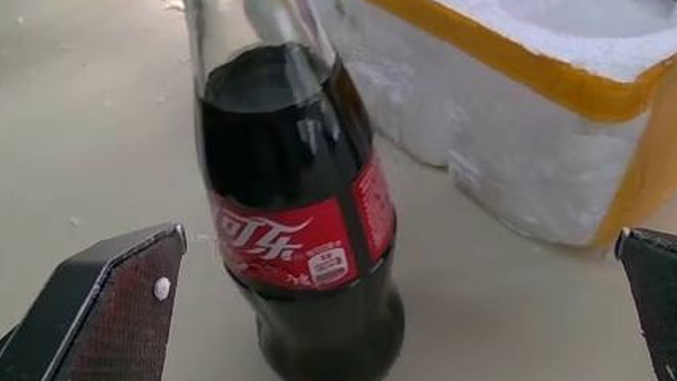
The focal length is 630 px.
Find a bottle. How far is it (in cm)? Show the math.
Position in the image: (288, 160)
Edge pixels: (198, 153), (364, 107)
Size in the image = sqrt((364 - 198)**2 + (153 - 107)**2) = 172 px
Real size ~ 4.5 cm
Distance from the camera = focal length * real size / size in the image = 630 * 4.5 / 172 = 16.5 cm
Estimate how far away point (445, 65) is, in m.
0.230
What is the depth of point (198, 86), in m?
0.154
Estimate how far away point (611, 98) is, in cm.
17.9
